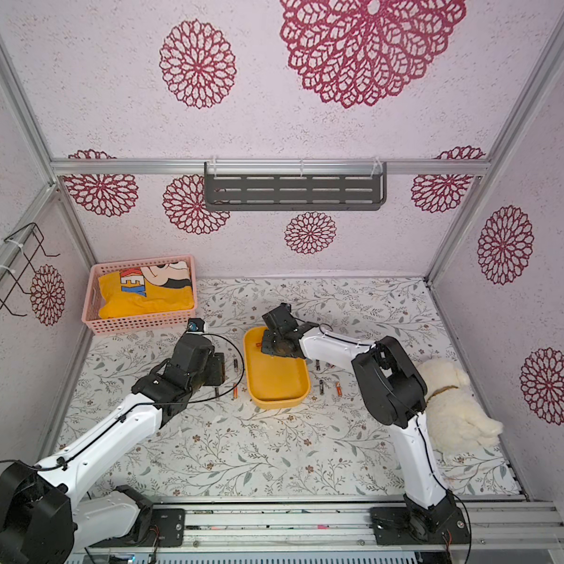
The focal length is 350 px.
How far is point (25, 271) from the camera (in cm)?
81.0
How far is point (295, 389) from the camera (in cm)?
96.1
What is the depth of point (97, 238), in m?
1.149
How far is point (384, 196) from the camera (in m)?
0.929
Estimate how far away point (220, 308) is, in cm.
116.0
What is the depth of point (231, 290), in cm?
121.5
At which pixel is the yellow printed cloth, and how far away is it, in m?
(165, 285), 1.132 m
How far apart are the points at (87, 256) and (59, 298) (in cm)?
19.2
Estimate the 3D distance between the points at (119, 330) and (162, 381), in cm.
53.9
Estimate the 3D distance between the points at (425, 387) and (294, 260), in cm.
72.6
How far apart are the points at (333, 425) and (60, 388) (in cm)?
78.3
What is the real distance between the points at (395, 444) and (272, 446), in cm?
32.7
